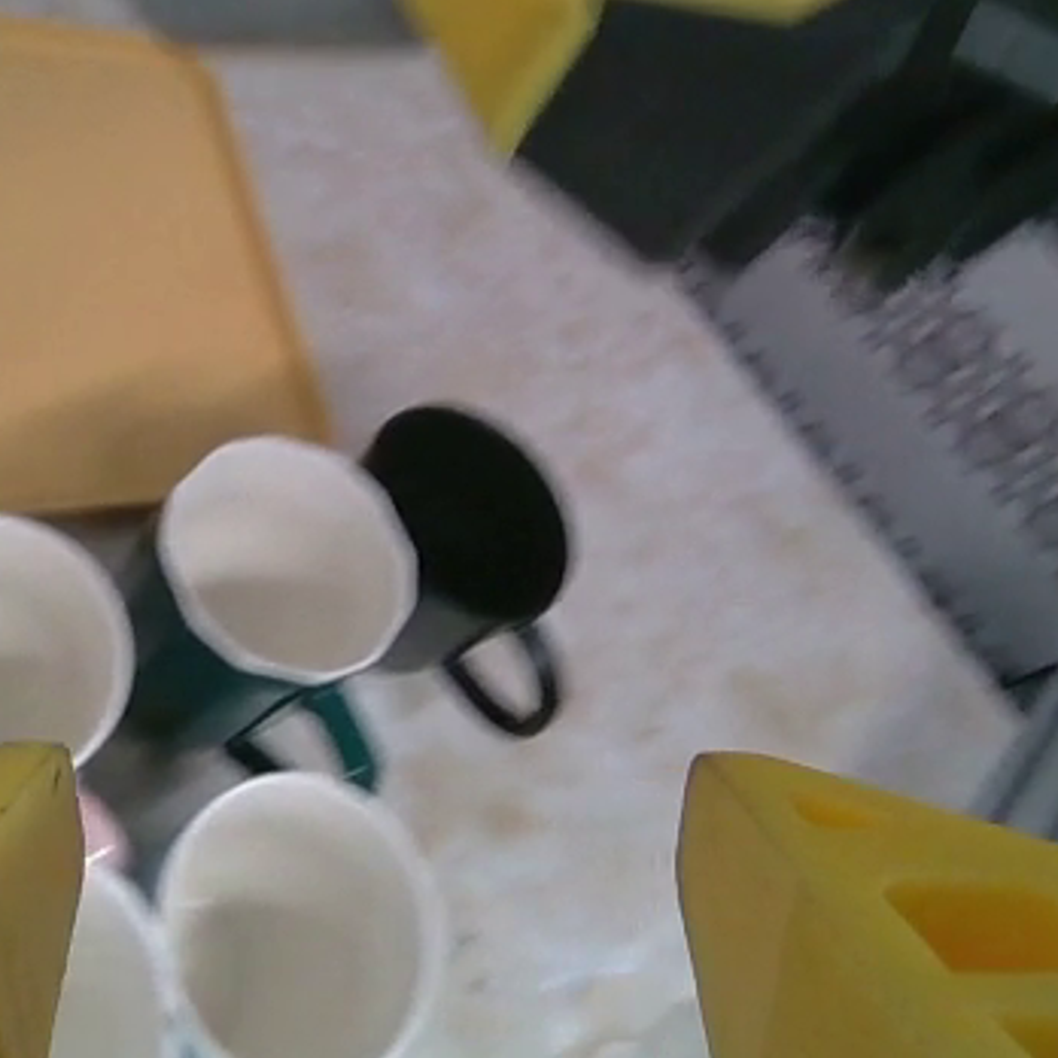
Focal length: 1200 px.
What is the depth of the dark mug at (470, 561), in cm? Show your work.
Physical size ≈ 11.7 cm
Endpoints: (457, 412), (485, 718)
Size in the image = √((485 - 457)² + (718 - 412)²) = 307 px
Distance = focal length · physical size / size in the image = 1200 · 11.7 / 307 = 45.7 cm
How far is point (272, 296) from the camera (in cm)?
58.0
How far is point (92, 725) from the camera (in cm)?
33.3
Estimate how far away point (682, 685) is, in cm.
57.2
